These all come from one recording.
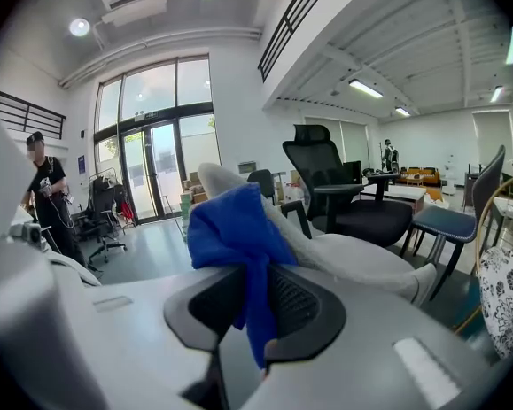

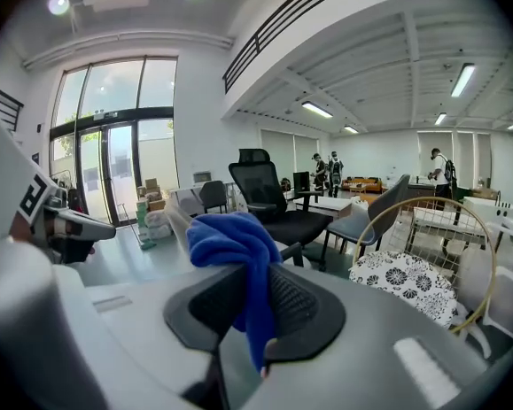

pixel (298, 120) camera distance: 3.9 metres
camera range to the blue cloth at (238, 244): 0.1 metres
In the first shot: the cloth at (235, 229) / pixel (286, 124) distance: 3.6 metres
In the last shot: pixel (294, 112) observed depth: 3.3 metres
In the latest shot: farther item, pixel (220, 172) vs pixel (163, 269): Pixel (220, 172)
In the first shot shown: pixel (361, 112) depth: 3.4 metres
